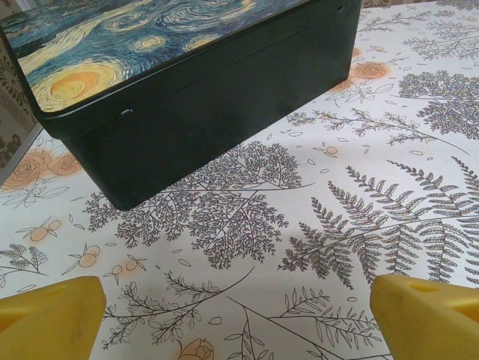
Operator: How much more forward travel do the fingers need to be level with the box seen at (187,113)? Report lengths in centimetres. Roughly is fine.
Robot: 11cm.
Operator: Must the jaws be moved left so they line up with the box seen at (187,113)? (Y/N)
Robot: Y.
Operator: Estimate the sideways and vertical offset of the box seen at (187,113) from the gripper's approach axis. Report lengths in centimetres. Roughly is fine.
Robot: Left 4cm, up 3cm.
